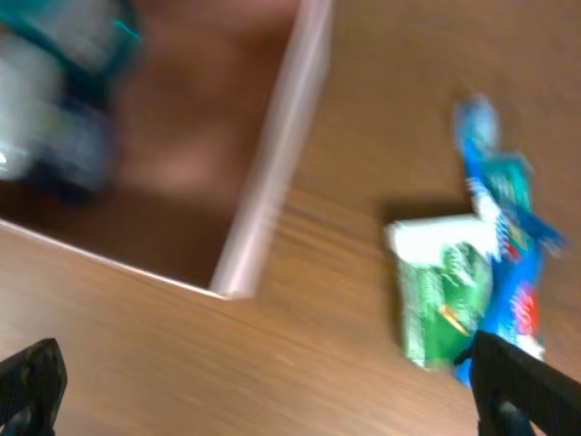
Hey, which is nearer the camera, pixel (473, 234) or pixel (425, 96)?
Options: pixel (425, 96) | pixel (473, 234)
pixel (473, 234)

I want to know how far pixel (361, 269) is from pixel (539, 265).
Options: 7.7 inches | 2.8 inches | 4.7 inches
4.7 inches

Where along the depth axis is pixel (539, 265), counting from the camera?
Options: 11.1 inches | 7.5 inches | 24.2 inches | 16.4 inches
11.1 inches

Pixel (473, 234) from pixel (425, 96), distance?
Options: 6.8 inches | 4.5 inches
4.5 inches

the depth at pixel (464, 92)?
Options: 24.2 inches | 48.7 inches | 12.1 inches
12.1 inches

